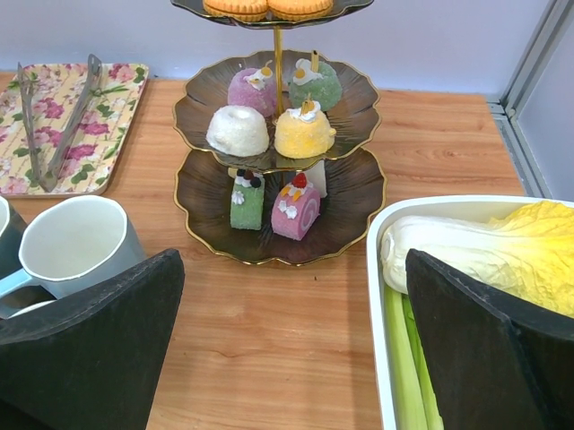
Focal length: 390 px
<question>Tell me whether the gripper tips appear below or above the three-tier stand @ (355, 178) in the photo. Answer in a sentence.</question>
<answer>The gripper tips appear below the three-tier stand @ (355, 178) in the photo.</answer>
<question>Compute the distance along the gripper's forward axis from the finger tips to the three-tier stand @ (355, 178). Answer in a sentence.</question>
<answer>Only counting the approach direction, the three-tier stand @ (355, 178) is forward of the fingertip plane by 0.259 m.</answer>
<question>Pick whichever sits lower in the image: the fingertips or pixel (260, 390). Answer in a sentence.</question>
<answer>Pixel (260, 390) is lower in the image.</answer>
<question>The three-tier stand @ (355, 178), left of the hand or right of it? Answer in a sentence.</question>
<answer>With the gripper as reference, the three-tier stand @ (355, 178) sits to the right.</answer>
